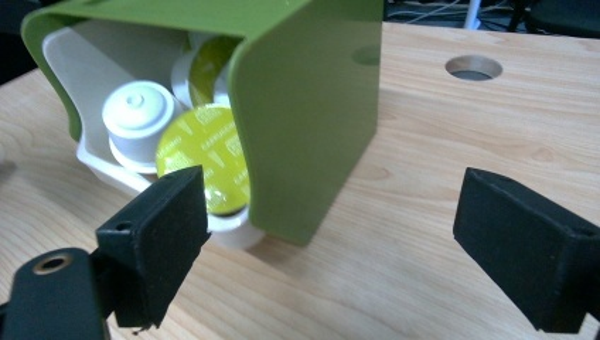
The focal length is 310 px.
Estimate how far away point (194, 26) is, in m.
0.11
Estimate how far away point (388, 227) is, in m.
0.19
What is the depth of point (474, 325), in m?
0.15
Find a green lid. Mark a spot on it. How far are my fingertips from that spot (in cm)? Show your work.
Where the fingertips would meet: pixel (323, 187), depth ≈ 11.2 cm
Green lid: pixel (198, 142), depth ≈ 14.0 cm
Forward = object depth − fingertip depth = 14.0 − 11.2 = 2.8 cm
Right of the fingertips ≈ -5.5 cm
Down from the fingertips ≈ -1.9 cm
Straight-line distance = √(forward² + right² + down²) = √(2.8² + (-5.5)² + (-1.9)²) = 6.5 cm
